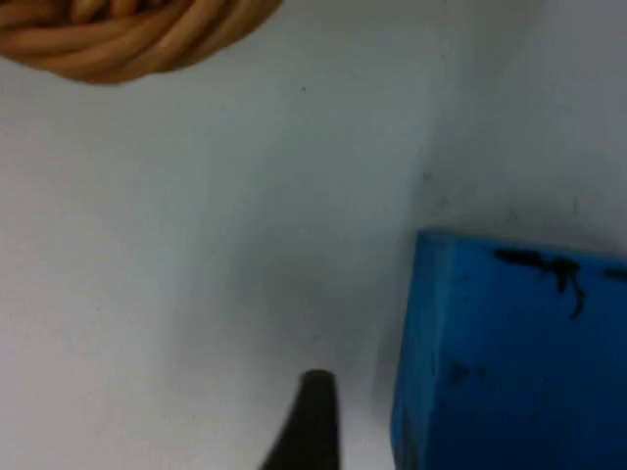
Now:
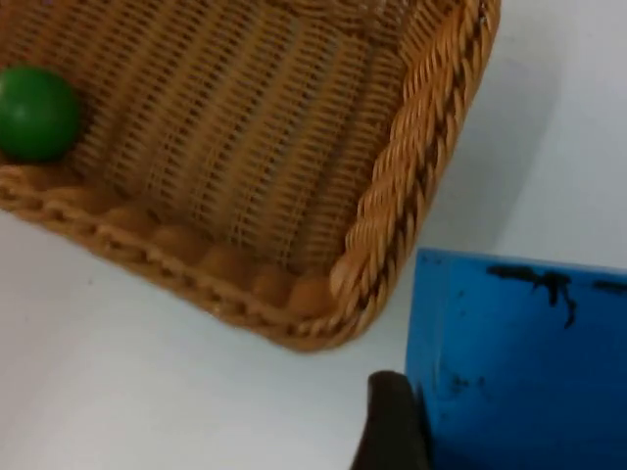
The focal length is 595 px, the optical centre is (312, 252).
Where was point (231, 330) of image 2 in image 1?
[20, 108]
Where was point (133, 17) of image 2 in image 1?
out of view
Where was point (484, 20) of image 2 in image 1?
out of view
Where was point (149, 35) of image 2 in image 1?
out of view
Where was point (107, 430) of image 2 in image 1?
out of view
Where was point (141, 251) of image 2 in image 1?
out of view
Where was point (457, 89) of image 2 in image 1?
out of view
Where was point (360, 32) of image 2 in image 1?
out of view
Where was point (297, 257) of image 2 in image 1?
out of view
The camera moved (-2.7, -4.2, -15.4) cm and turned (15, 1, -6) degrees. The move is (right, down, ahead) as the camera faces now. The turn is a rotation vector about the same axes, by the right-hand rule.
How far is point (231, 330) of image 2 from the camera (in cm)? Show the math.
Match in image 1: (20, 108)
Lens distortion: small
With the camera's turn undone = (20, 108) rotated by (-15, -1, 6) degrees = (26, 236)
Disparity in x = 26 - 231 = -205 px
Pixels from centre = 26 - 312 = -286 px
Depth = (focal length · move right - pixels from centre · move ahead) / disparity = (595 · (-2.7) - (-286) · (-15.4)) / (-205) = (-1606.5 - 4404.4) / (-205) = -6010.9 / (-205) = 29.3 cm
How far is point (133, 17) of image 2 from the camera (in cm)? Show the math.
Match in image 1: out of view, so can't triangulate
Estimated depth ≈ 32.2 cm
